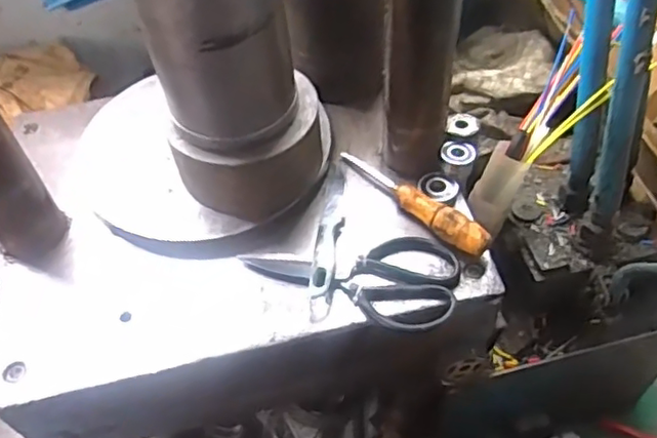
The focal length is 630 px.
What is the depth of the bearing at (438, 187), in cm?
64.5
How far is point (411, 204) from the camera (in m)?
0.62
